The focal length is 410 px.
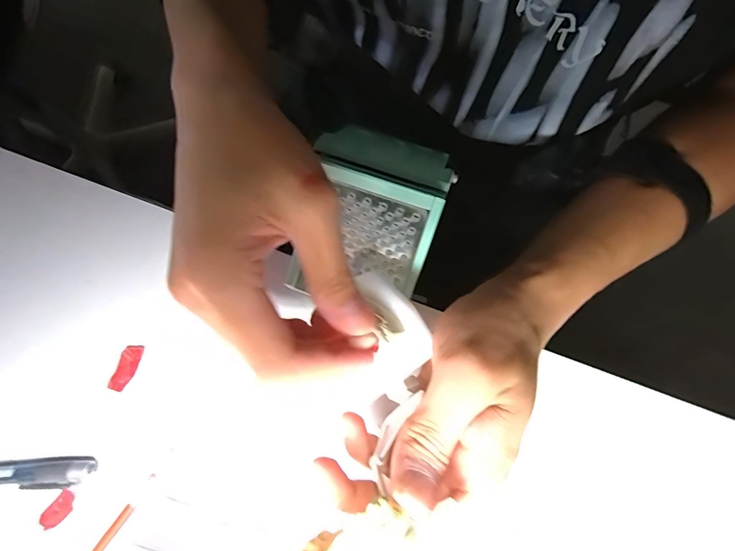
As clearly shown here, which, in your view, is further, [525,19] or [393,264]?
[525,19]

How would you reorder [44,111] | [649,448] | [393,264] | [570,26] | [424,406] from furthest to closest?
[44,111], [649,448], [570,26], [393,264], [424,406]

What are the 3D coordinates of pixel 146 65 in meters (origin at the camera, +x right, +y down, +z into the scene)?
(-0.666, -0.633, 1.227)

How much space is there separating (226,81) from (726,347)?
1.30 m

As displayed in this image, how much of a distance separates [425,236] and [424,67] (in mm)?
212

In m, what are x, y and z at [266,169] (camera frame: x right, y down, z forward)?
(-0.039, -0.041, 0.159)

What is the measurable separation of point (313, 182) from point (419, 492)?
121mm

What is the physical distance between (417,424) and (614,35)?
24.9cm

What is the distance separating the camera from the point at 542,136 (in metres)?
0.32

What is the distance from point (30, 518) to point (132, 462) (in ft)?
0.23

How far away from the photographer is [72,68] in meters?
1.06

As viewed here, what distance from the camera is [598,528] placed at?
310 millimetres

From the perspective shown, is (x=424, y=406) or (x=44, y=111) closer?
(x=424, y=406)

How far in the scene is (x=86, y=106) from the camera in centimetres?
111.8

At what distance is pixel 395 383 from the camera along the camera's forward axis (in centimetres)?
21.0

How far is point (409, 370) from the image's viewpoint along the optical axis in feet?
0.67

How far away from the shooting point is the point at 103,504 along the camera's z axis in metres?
0.24

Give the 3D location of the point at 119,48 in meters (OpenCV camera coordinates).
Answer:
(-0.701, -0.642, 1.147)

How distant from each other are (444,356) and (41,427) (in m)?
0.26

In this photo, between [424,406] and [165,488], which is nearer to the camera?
[424,406]

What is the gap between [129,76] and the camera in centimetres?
119.1

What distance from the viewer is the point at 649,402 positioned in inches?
14.22

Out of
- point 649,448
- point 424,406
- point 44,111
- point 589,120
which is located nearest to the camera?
point 424,406
